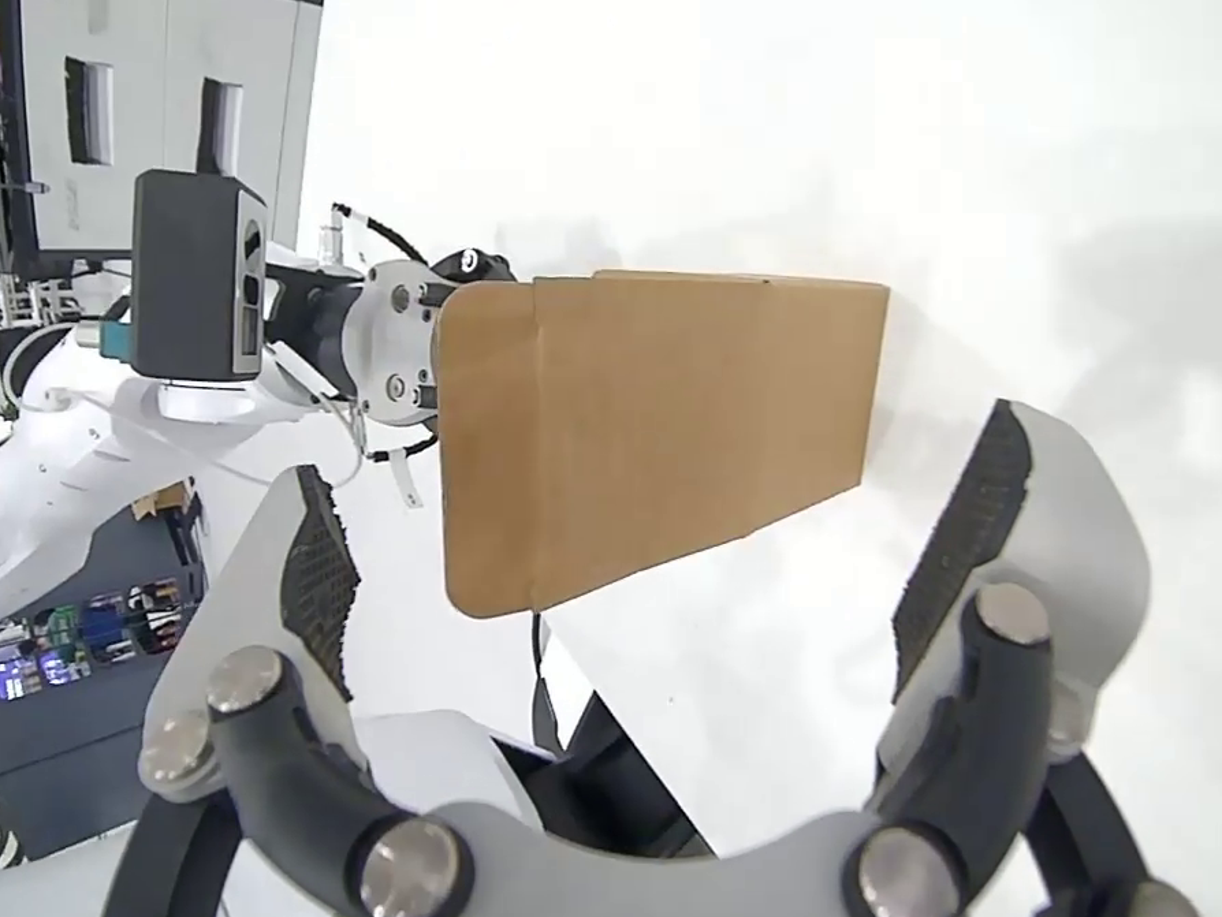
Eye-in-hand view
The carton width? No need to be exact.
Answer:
8 centimeters
